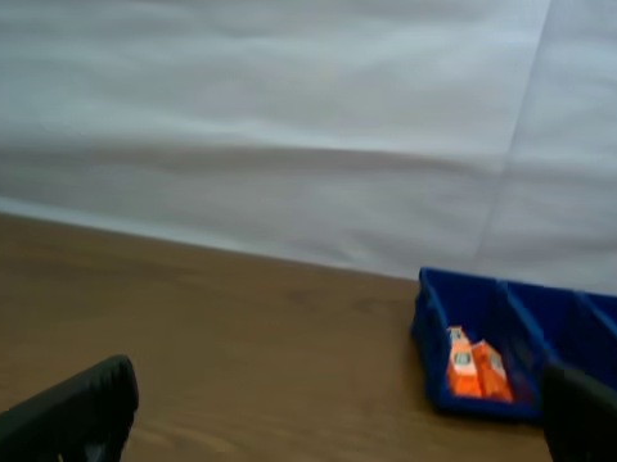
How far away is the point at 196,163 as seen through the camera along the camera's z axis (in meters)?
0.613

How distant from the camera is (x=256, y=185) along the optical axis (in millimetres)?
611

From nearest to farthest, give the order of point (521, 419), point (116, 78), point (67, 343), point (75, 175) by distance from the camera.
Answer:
1. point (521, 419)
2. point (67, 343)
3. point (116, 78)
4. point (75, 175)

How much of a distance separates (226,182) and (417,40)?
1.060ft

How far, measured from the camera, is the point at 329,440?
0.347m

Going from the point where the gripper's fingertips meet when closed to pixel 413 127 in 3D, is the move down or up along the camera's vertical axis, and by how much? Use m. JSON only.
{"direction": "up", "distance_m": 0.175}

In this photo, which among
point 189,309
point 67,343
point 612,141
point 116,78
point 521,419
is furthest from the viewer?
point 116,78

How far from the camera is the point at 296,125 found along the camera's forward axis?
57.5cm

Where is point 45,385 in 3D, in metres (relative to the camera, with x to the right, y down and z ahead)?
(-0.226, 0.133, 0.366)

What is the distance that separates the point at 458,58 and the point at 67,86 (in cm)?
53.7

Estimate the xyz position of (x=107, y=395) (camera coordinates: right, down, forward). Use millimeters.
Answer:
(-44, 36, 92)

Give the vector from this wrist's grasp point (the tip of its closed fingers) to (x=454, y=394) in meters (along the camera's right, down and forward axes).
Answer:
(0.127, 0.112, 0.272)

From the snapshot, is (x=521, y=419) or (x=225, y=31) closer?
(x=521, y=419)

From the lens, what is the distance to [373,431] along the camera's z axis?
0.361m

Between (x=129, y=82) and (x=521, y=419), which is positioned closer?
(x=521, y=419)

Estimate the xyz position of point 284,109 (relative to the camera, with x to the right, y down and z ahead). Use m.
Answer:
(-0.032, -0.166, 0.571)

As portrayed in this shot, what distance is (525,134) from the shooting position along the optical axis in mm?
540

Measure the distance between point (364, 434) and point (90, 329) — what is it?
11.71 inches

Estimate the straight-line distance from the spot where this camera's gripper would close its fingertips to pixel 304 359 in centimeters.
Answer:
35.7

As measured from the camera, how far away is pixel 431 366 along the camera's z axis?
406 mm

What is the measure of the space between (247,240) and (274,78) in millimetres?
238

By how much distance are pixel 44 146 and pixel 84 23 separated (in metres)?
0.189

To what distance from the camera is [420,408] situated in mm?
392

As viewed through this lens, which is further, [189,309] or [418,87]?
[418,87]

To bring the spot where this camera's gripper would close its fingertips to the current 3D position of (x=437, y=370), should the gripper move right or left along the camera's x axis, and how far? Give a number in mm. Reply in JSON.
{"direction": "right", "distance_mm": 117}

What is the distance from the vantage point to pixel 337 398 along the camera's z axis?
39.2 centimetres

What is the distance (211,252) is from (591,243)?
22.12 inches
